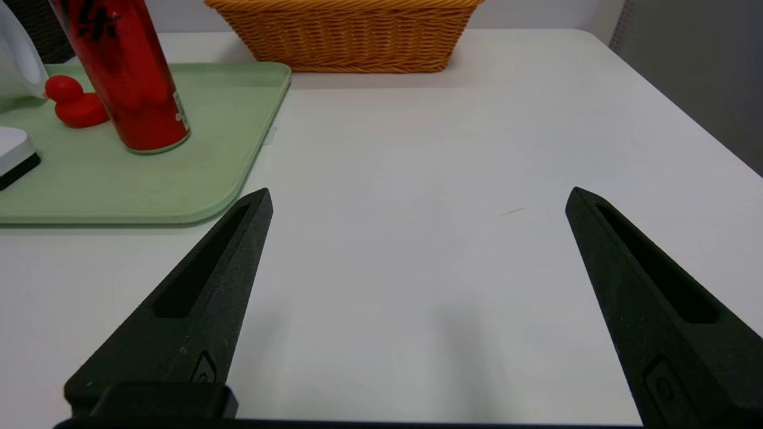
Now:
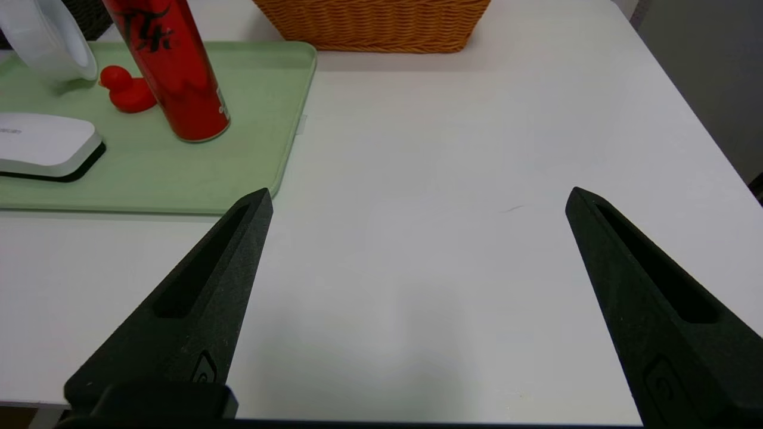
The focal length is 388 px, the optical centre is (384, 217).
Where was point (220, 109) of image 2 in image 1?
[178, 117]
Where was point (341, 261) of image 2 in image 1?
[307, 273]
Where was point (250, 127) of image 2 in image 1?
[211, 138]
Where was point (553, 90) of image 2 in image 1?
[540, 103]
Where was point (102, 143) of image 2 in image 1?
[36, 154]
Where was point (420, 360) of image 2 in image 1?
[408, 391]
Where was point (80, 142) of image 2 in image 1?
[8, 149]
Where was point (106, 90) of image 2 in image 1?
[52, 104]
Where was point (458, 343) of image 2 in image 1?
[457, 368]
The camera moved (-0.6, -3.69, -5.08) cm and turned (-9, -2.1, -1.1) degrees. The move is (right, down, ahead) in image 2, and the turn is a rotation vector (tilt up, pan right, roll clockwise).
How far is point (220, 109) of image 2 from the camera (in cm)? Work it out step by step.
Same point in image 1: (178, 117)
Lens distortion: small
Without the rotation = (178, 117) rotated by (9, 2.1, 1.1) degrees = (188, 47)
Shift in y = 47 - 109 = -62 px
Pixels from centre = 47 - 217 = -170 px
Depth = (focal length * move down - pixels from centre * move ahead) / shift = (388 * (-3.69) - (-170) * (-5.08)) / (-62) = (-1431.72 - 863.6) / (-62) = -2295.32 / (-62) = 37.0 cm
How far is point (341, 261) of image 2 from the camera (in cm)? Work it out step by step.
Same point in image 1: (307, 273)
Lens distortion: small
Without the rotation = (307, 273) rotated by (9, 2.1, 1.1) degrees = (322, 210)
Shift in y = 210 - 261 = -51 px
Pixels from centre = 210 - 217 = -7 px
Depth = (focal length * move down - pixels from centre * move ahead) / shift = (388 * (-3.69) - (-7) * (-5.08)) / (-51) = (-1431.72 - 35.56) / (-51) = -1467.28 / (-51) = 28.8 cm
